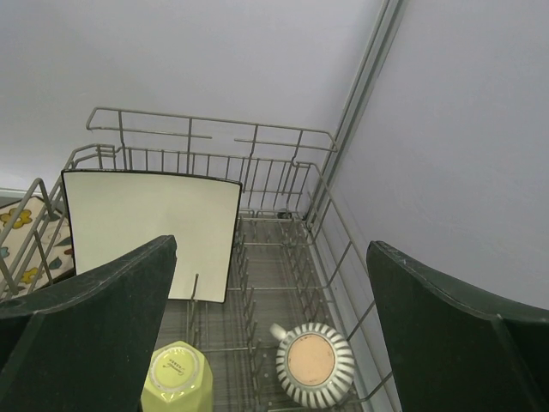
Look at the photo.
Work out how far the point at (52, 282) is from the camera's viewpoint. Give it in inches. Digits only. 21.1
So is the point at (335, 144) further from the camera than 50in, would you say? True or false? false
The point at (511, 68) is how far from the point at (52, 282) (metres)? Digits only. 0.706
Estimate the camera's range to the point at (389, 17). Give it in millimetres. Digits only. 591
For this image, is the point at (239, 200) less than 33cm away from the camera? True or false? false
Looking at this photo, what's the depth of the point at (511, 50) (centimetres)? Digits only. 38.2
